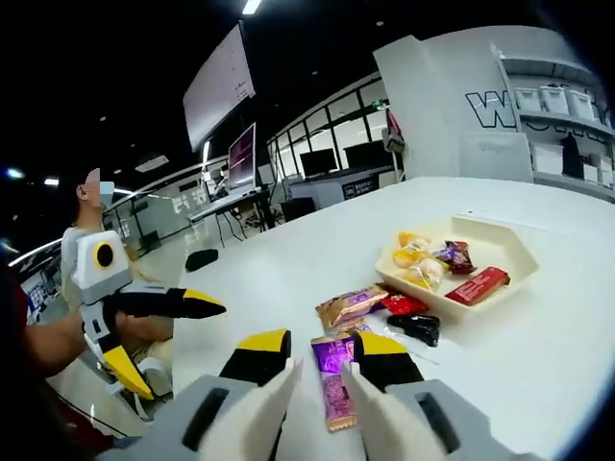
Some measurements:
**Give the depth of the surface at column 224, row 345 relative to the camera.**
Approximately 192 mm.

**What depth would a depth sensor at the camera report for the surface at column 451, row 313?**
Approximately 143 mm.

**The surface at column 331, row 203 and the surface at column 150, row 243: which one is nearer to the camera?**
The surface at column 331, row 203.

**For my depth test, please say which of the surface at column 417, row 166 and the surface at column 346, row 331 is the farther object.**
The surface at column 417, row 166.

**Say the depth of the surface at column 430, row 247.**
Approximately 268 mm.

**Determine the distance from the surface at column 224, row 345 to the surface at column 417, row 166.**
Approximately 2758 mm.

